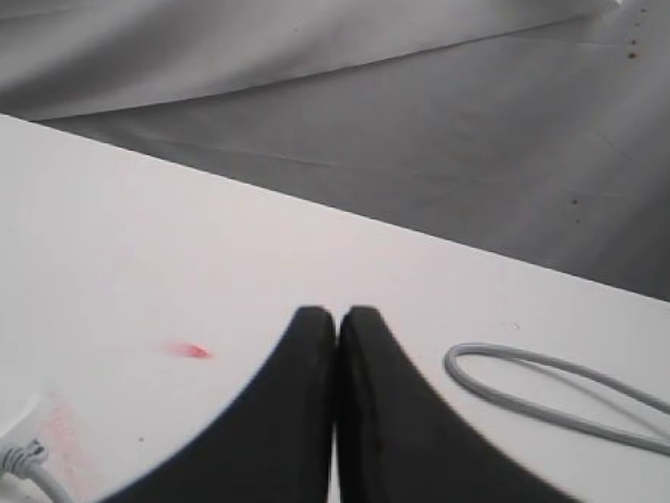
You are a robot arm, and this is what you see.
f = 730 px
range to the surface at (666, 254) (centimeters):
110.2
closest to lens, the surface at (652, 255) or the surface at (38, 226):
surface at (38, 226)
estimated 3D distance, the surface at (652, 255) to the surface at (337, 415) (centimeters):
110.8
